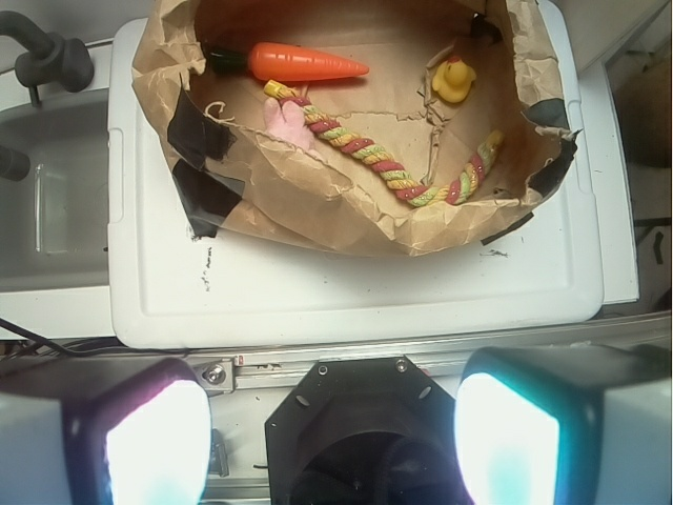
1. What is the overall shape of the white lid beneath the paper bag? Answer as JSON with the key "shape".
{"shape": "rectangle"}
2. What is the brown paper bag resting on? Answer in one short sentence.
The brown paper bag is resting on a white plastic lid.
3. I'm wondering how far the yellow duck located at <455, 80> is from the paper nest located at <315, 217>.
about 17.4 cm
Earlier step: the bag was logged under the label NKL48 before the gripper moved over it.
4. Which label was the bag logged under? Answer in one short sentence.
The bag was logged under the label NKL48.
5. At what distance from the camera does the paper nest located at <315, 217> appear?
about 20.6 cm
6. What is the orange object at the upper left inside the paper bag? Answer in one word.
Carrot
